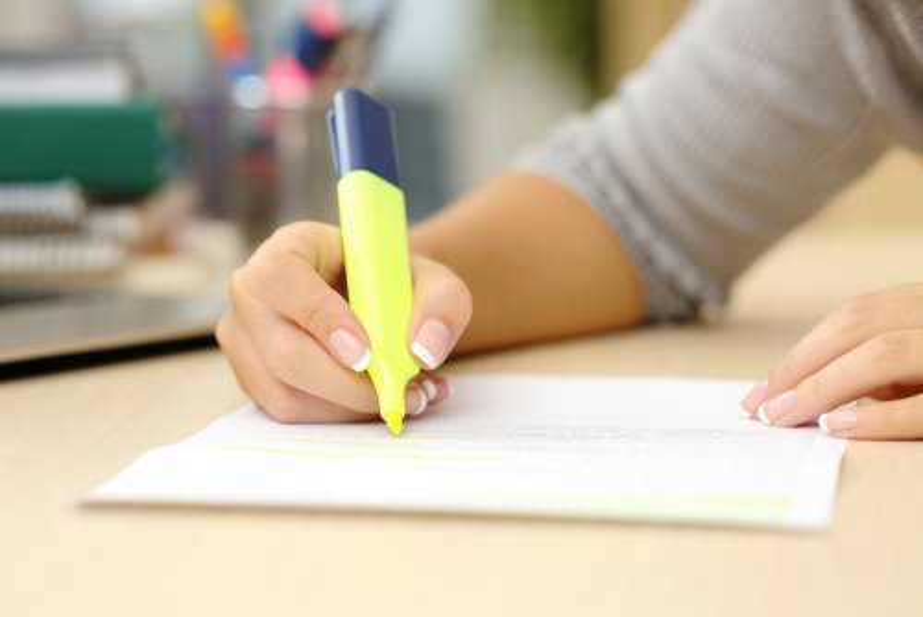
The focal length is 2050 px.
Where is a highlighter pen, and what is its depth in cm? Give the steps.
Pixel: (375, 241)
Edges: (353, 89), (397, 433)
Size in the image = √((397 - 353)² + (433 - 89)²) = 347 px
Actual size ≈ 12.1 cm
Depth = focal length × actual size / size in the image = 2050 × 12.1 / 347 = 71.5 cm
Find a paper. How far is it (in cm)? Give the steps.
Pixel: (517, 459)
Edges: (91, 497), (844, 447)
Size in the image = √((844 - 91)² + (497 - 447)²) = 755 px
Actual size ≈ 23.3 cm
Depth = focal length × actual size / size in the image = 2050 × 23.3 / 755 = 63.3 cm
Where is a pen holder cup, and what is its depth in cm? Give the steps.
Pixel: (281, 169)
Edges: (255, 246), (288, 108)
Size in the image = √((288 - 255)² + (246 - 108)²) = 142 px
Actual size ≈ 8.1 cm
Depth = focal length × actual size / size in the image = 2050 × 8.1 / 142 = 116.9 cm
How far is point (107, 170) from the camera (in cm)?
114.1
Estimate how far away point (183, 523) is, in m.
0.592
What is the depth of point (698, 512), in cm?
58.2
